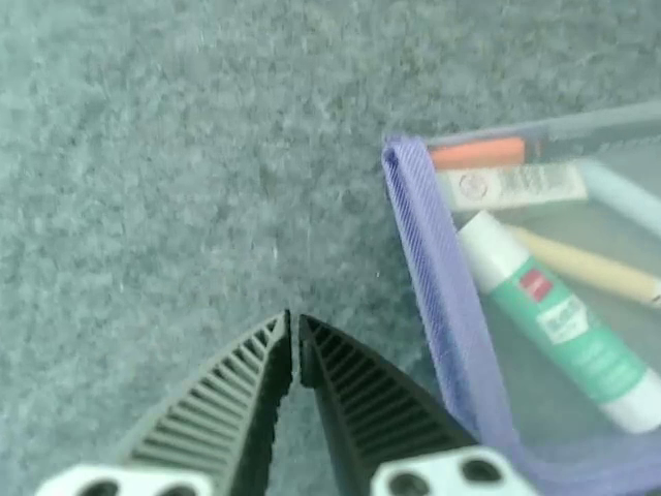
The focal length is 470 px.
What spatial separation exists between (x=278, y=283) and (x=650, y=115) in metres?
0.177

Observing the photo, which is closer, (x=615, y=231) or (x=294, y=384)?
(x=294, y=384)

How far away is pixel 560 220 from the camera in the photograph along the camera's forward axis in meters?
0.179

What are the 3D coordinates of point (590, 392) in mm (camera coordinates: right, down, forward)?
(83, 45, 148)

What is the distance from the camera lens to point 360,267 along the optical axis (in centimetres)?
17.2

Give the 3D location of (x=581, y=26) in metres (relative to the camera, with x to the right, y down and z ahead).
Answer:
(0.118, -0.104, 0.218)

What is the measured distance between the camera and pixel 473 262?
6.11 inches

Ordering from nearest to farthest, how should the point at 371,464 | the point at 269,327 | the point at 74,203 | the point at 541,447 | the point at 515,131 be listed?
1. the point at 371,464
2. the point at 269,327
3. the point at 541,447
4. the point at 74,203
5. the point at 515,131

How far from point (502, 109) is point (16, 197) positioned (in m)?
0.196

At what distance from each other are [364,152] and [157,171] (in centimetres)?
8.1

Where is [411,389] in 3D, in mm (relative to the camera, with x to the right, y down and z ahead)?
(17, 29, 96)

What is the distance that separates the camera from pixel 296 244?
0.174 meters

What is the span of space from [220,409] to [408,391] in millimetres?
38

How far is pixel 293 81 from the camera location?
199 millimetres

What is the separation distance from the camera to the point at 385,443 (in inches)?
3.25

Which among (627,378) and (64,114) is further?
(64,114)

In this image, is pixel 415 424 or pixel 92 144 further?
pixel 92 144

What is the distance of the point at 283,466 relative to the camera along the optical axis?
0.149 metres

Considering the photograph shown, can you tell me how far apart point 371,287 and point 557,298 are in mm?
61

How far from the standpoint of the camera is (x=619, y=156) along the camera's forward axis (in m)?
0.195

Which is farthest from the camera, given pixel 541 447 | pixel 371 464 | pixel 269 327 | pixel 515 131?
pixel 515 131

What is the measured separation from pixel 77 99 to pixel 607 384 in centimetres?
21.8

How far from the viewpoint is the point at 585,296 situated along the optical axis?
0.171 meters
